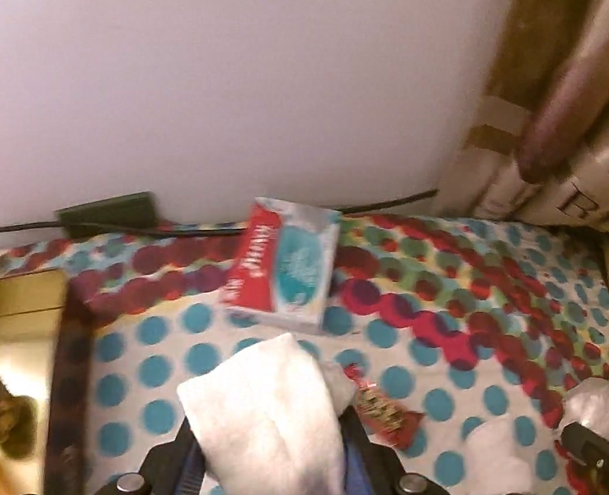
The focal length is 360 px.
Question: Which one's nearer, the point at 529,489 or the white cloth roll located at 271,441? Reply in plain English.
Answer: Weighing the point at 529,489 against the white cloth roll located at 271,441 for camera distance, the nearer is the white cloth roll located at 271,441.

Question: Tell me whether the point at 447,269 is closer to the camera than the point at 205,115. (Y/N)
Answer: N

Question: how much further is the point at 241,211 than the point at 479,361 from the cam
Give it in cm. Reply in plain English.
Answer: Taking the point at 479,361 as the reference, the point at 241,211 is farther away by 8.7 cm.

Question: Nearer to camera: the point at 268,116, or the point at 270,44? Reply in plain English.
Answer: In the depth comparison of the point at 268,116 and the point at 270,44, the closer one is the point at 270,44.

Question: how far away is the white cloth roll located at 271,441 from the point at 205,115
Give it in cm. Reply in plain English.
Answer: Measured in 3D, the distance from the point at 205,115 to the white cloth roll located at 271,441 is 23.9 cm.

